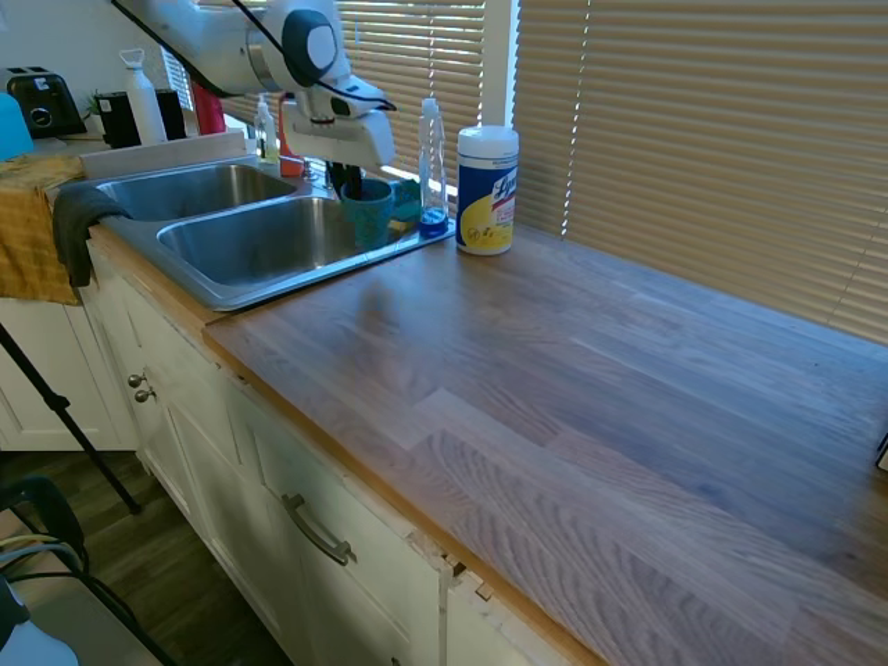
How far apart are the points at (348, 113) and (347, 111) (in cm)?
0.3
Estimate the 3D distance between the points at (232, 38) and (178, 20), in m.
0.06
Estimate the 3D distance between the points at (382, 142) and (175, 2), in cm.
28.6
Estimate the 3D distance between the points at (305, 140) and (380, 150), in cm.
15.1
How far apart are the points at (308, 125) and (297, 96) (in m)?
0.06
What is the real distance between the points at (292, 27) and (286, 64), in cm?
4.0
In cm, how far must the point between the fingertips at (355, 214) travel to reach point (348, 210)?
1.6
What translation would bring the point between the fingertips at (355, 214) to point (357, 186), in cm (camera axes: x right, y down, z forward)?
0.9, -3.5, -4.0
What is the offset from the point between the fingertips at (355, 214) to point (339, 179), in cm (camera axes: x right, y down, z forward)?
-1.9, -4.6, -4.4
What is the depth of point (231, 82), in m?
0.67
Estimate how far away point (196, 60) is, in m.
0.65
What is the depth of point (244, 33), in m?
0.63
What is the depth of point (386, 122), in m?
0.77
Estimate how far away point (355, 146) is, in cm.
79.1
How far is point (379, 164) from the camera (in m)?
0.78
